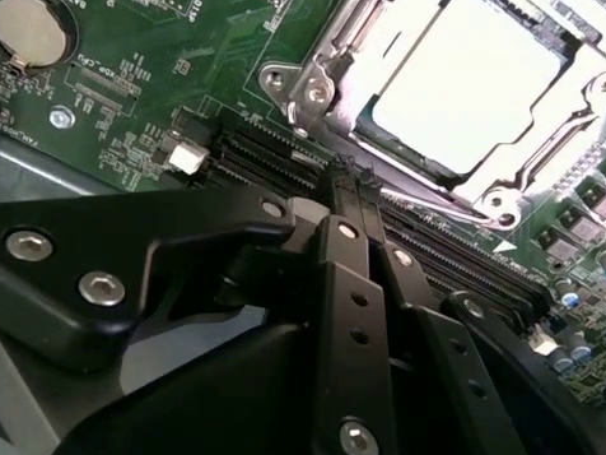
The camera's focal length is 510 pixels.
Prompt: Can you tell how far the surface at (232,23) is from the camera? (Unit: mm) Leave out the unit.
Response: 144

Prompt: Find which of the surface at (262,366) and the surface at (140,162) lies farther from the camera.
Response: surface at (140,162)

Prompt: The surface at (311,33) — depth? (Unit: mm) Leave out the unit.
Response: 144

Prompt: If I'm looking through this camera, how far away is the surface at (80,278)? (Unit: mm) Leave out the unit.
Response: 73

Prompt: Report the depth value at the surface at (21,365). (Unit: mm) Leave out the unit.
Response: 68

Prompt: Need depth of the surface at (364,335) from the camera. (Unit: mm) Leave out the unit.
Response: 84

